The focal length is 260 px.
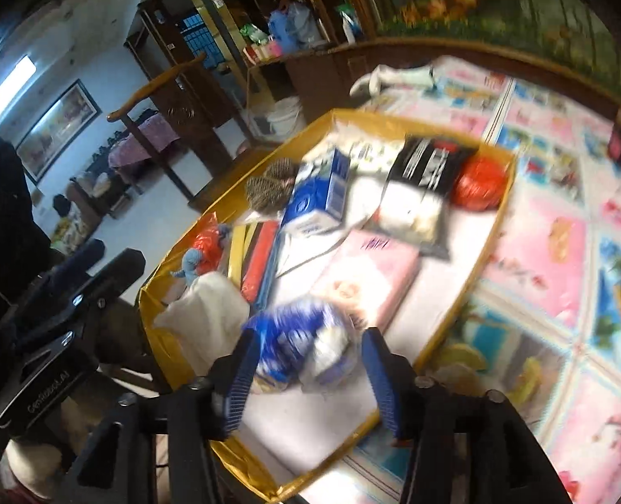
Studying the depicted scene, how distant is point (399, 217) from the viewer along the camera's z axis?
15.9cm

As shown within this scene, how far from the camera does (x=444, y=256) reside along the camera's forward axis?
0.155 metres

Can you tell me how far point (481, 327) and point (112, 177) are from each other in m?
4.269

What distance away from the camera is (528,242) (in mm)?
141

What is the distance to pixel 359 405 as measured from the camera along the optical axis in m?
0.122

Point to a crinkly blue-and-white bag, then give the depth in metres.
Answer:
(302, 350), 0.121 metres

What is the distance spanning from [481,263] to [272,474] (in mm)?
184

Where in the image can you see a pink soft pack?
(369, 275)

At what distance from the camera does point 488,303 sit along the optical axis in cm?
13.0

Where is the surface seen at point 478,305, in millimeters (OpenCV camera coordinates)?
(105, 31, 132)

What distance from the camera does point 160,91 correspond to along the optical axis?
689mm

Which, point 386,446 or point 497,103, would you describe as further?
point 497,103

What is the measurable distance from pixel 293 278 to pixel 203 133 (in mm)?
925

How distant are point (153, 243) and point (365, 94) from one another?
2221mm

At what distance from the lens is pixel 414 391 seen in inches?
2.60

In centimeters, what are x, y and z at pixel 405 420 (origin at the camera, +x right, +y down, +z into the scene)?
(2.7, 4.8, 5.7)

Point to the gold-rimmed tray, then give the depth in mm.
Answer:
(451, 264), 154 mm

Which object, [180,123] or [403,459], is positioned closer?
[403,459]

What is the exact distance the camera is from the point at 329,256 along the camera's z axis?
0.601ft

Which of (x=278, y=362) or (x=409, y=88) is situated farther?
(x=409, y=88)
